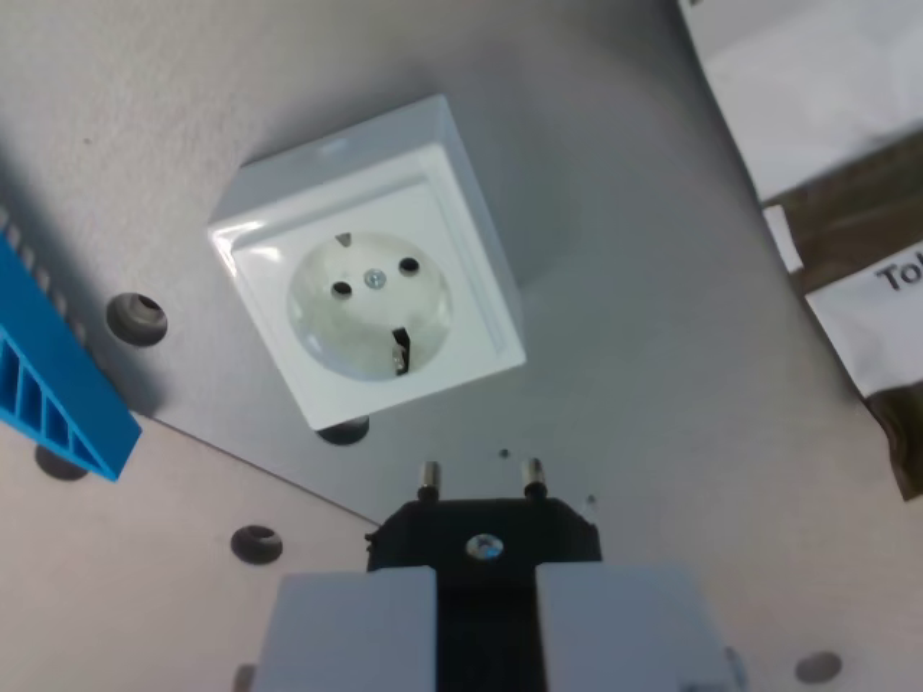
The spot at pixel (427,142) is 4.1 cm above the tabletop.
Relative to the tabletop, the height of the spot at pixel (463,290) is 4.9 cm.
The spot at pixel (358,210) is 4.8 cm above the tabletop.
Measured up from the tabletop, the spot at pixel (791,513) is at 0.0 cm.
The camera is 24.3 cm above the tabletop.
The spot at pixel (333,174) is 3.9 cm above the tabletop.
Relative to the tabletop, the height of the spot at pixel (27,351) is 3.0 cm.
